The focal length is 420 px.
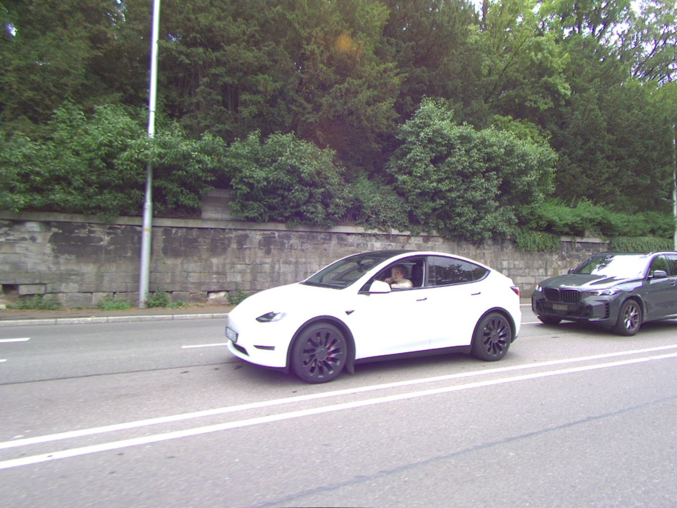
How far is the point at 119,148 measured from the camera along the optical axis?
9814 millimetres

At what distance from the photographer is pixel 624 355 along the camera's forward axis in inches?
259

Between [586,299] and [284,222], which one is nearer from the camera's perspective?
[586,299]

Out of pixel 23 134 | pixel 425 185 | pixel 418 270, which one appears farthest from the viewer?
pixel 425 185

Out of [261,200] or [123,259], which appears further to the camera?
[261,200]

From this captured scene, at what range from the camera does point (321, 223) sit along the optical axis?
1291 cm

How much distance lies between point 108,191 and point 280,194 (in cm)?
454

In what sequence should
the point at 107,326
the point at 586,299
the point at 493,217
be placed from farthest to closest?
the point at 493,217, the point at 586,299, the point at 107,326

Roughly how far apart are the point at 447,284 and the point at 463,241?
1013 cm

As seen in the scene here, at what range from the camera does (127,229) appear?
10.7 metres

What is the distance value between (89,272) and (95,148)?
2.90m

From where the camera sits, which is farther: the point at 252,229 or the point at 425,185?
the point at 425,185

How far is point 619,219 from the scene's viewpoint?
1940 cm

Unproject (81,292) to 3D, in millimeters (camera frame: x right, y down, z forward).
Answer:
(-6305, 905, 10038)

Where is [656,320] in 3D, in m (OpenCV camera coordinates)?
(7.88, 1.59, 10.58)

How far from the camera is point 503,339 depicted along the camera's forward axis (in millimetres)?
6411

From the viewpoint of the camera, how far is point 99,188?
10230 mm

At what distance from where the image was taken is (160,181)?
10518 millimetres

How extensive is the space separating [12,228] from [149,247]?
2.99m

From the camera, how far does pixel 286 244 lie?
41.1 ft

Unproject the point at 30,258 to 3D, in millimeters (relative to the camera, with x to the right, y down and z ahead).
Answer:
(-7267, 102, 9618)

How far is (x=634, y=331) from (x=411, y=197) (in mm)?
7291

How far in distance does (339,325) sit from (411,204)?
975cm
